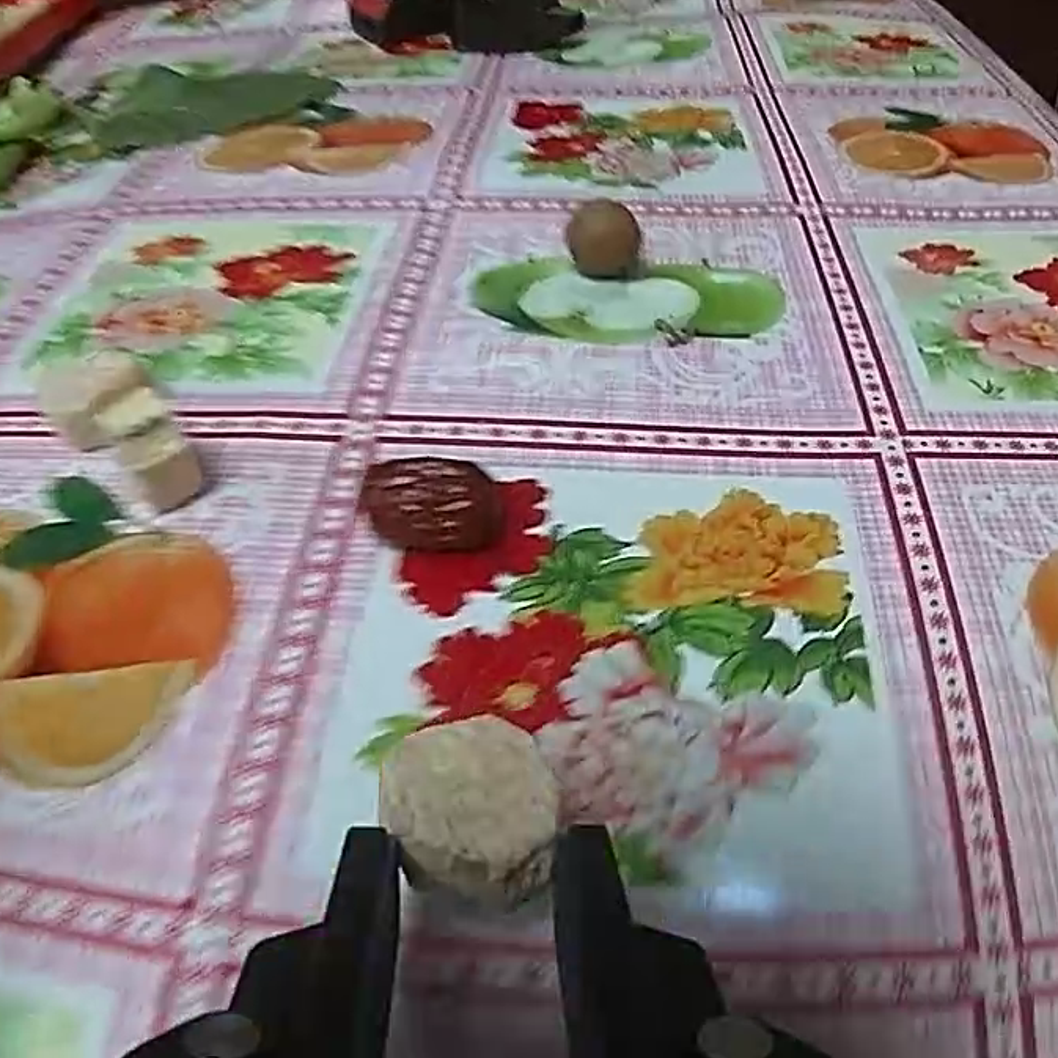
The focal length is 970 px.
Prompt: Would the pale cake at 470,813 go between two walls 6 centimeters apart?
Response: Yep

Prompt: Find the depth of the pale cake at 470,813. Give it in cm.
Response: 12.2 centimeters or so.

